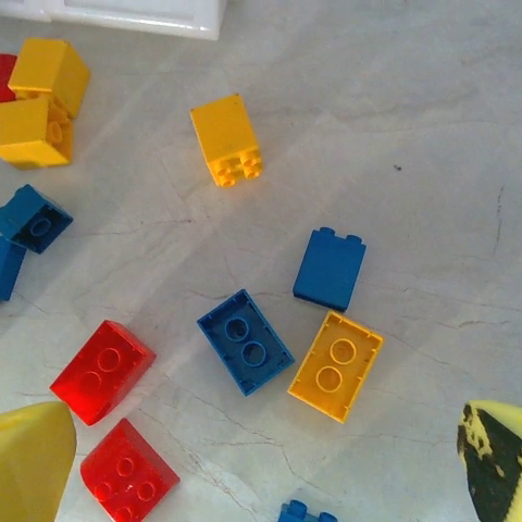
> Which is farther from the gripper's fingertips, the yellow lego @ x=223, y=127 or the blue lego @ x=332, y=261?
yellow lego
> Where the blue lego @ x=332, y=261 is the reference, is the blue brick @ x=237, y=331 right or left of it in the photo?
left
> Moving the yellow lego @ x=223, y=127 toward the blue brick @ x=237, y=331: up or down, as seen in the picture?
down
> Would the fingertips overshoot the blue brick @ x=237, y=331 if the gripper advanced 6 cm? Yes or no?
no
